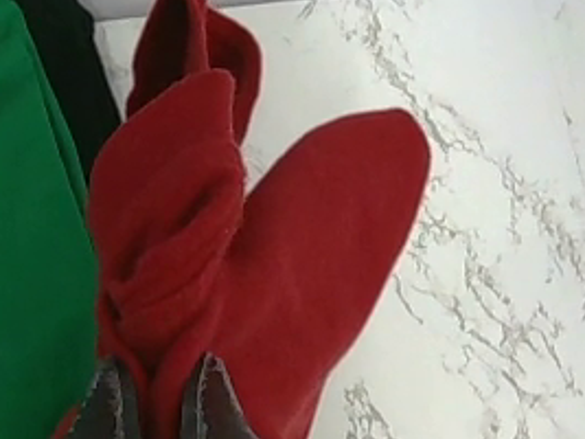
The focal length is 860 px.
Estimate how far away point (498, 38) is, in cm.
49.4
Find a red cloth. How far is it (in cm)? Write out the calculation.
Position in the image: (264, 279)
Edge pixels: (88, 197), (365, 320)
Span in the image = sqrt((365 - 88)^2 + (320 - 197)^2) = 303 px
Real span ≈ 6.0 cm
Distance = focal length * real span / span in the image = 860 * 6.0 / 303 = 17.0 cm
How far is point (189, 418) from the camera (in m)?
0.11
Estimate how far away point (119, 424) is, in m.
0.11
